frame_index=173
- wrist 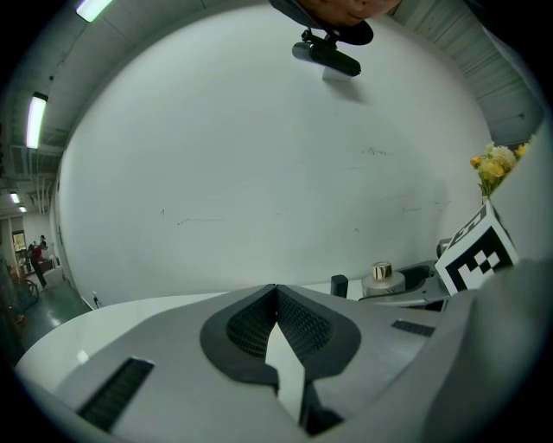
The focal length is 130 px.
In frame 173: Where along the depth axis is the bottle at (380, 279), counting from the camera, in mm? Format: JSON {"estimate_mm": 143}
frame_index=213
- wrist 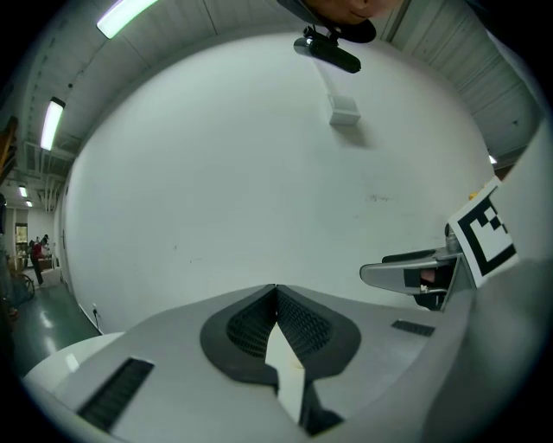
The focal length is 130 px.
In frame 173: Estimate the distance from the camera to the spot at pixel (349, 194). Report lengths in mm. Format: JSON {"estimate_mm": 266}
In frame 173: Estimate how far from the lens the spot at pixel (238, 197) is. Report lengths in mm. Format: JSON {"estimate_mm": 275}
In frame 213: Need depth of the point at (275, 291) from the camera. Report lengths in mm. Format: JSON {"estimate_mm": 96}
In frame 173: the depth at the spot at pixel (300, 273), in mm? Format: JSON {"estimate_mm": 286}
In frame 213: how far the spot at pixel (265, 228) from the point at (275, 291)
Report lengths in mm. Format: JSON {"estimate_mm": 211}
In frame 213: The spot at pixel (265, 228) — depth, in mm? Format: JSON {"estimate_mm": 302}
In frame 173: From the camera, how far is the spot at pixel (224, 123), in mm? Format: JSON {"estimate_mm": 259}
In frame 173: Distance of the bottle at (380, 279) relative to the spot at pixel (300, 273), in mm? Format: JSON {"estimate_mm": 173}
